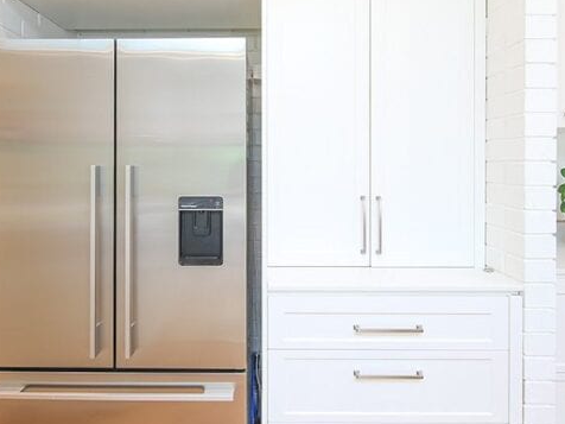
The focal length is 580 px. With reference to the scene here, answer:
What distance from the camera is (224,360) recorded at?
6.45 ft

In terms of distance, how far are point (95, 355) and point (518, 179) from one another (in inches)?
60.9

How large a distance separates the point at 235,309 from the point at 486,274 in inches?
37.7

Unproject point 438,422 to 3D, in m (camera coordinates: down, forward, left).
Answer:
(0.70, 2.08, -0.52)

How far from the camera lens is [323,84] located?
2.28 metres

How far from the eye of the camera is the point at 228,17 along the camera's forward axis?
8.20ft

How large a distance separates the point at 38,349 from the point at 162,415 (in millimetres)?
463

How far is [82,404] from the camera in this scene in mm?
1944

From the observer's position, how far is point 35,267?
191cm

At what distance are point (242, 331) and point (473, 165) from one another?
1.11 m

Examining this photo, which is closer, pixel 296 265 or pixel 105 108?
pixel 105 108

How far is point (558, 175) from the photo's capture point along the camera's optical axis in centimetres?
287

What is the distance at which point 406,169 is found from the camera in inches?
90.9

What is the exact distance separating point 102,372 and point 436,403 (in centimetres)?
113

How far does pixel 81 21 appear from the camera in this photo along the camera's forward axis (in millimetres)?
2489

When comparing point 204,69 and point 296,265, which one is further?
point 296,265

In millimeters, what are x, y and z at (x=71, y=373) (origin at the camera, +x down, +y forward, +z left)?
(530, 1961, 703)

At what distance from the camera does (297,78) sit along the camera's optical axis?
227 centimetres

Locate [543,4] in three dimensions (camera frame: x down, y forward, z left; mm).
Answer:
(-700, 1922, -871)

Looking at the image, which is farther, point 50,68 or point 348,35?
point 348,35

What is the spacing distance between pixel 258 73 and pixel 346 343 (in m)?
1.25
